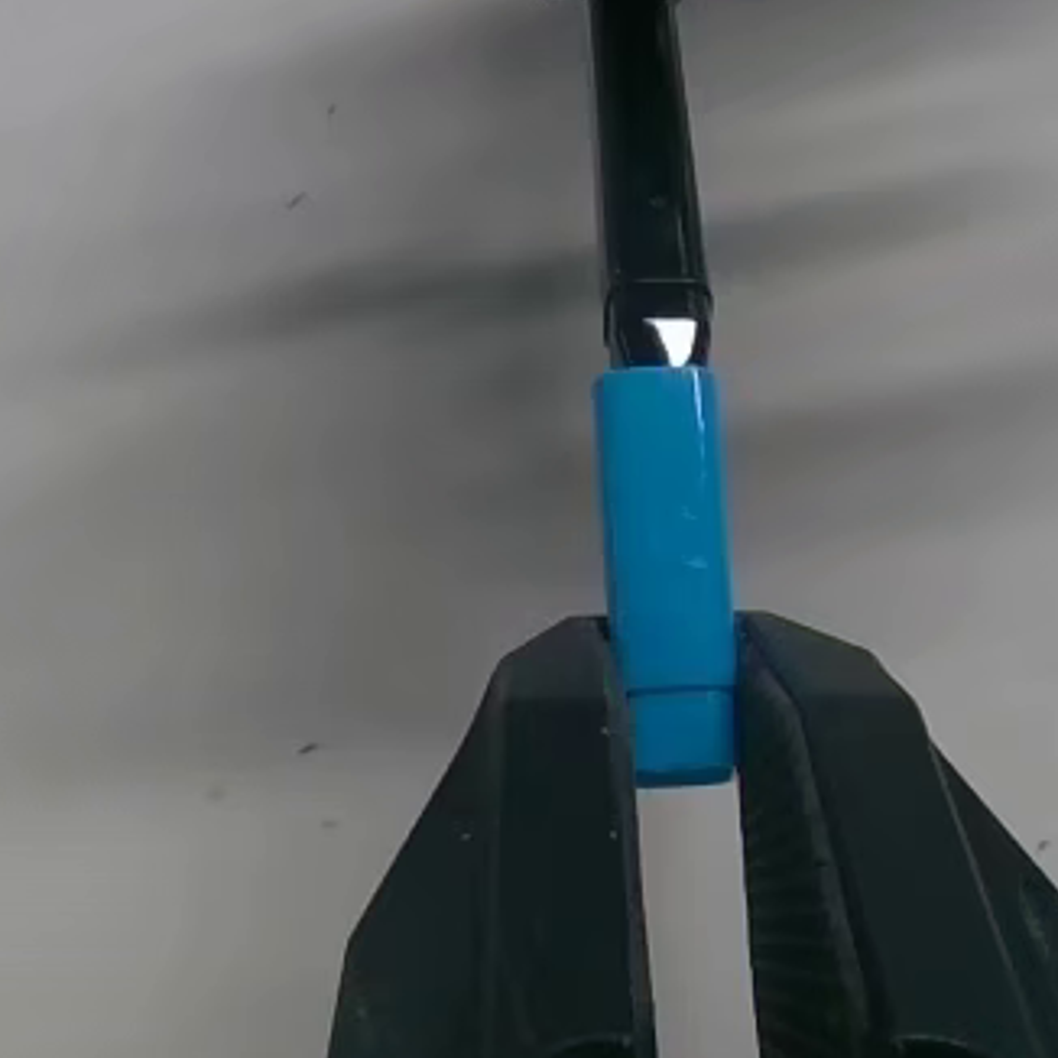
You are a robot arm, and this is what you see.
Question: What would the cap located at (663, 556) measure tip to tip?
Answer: ~34 millimetres

